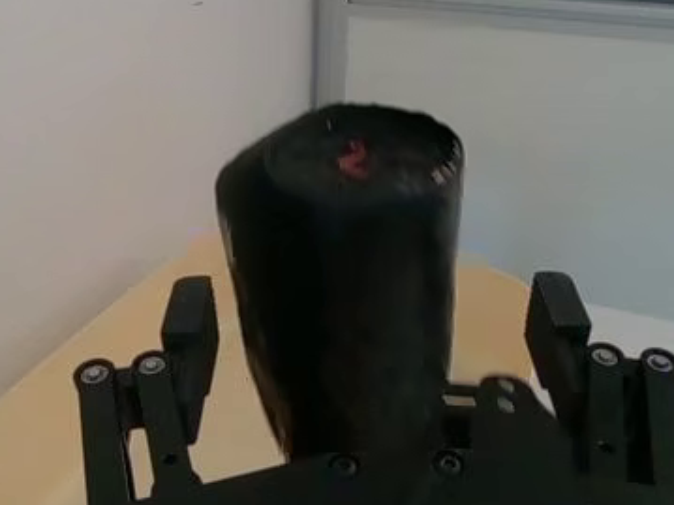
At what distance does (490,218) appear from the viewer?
82.3 centimetres

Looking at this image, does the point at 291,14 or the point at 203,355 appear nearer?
the point at 203,355

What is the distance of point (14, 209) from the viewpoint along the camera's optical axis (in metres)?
0.446

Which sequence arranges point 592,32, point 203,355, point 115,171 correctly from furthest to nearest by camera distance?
point 592,32 > point 115,171 > point 203,355

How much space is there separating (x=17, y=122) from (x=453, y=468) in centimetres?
38.4

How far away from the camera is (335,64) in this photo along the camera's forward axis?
0.811 m

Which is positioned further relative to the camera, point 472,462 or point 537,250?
point 537,250

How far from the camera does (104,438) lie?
15.0cm

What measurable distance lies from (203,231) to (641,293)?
48.2 cm

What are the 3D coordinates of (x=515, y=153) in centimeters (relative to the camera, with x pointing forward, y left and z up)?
(78.9, -19.3, 10.8)

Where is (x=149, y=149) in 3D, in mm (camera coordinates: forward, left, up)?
(558, 140, 78)

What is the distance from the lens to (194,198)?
637 millimetres

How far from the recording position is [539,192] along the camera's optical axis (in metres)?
0.797

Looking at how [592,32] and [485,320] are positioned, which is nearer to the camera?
[485,320]

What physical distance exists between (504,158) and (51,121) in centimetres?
49.3

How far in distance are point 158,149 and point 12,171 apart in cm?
14.7

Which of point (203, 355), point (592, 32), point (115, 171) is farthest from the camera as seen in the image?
point (592, 32)

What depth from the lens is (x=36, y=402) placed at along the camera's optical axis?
1.460 ft

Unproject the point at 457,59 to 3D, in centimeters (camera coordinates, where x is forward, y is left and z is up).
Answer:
(77.3, -12.8, 20.5)

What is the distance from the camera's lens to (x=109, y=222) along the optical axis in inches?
20.96

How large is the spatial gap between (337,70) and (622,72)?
30.1cm

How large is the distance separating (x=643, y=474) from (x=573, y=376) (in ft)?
0.079

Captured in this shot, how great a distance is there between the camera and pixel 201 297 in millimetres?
175
